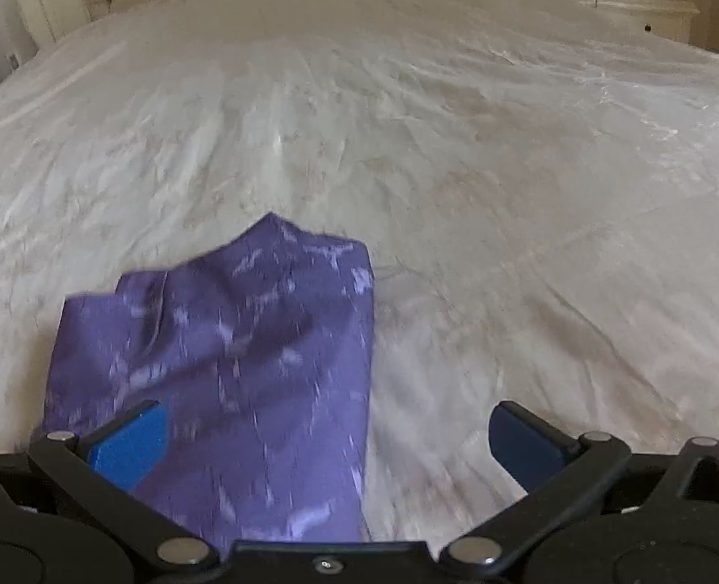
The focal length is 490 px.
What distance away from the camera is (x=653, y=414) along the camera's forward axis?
9.84 inches

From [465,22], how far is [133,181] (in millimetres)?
641

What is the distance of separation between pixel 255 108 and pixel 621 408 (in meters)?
0.620

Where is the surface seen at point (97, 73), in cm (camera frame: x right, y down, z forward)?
(-61.1, -52.4, 96.3)

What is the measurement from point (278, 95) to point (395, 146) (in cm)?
26.4

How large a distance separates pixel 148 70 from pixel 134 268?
0.652 m

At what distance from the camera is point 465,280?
14.48 inches

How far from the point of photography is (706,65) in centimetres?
52.9

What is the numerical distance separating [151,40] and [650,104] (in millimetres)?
1103

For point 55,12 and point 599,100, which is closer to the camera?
point 599,100

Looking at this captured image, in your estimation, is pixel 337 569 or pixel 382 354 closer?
pixel 337 569

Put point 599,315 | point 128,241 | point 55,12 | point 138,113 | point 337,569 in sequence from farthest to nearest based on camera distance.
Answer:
point 55,12
point 138,113
point 128,241
point 599,315
point 337,569

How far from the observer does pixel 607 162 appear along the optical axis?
1.333ft

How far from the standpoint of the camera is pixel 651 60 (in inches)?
22.87

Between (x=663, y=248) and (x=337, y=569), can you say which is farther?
(x=663, y=248)

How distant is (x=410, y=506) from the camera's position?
264 millimetres

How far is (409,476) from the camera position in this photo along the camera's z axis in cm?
27.8

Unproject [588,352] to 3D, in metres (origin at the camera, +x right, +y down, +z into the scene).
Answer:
(0.148, 0.038, 0.292)

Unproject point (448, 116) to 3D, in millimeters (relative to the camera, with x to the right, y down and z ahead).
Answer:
(107, -210, 560)

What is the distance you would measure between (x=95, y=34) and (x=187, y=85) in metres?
0.727

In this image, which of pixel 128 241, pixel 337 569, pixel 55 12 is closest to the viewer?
pixel 337 569

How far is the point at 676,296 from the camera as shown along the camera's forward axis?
28.8cm

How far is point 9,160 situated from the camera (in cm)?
72.7
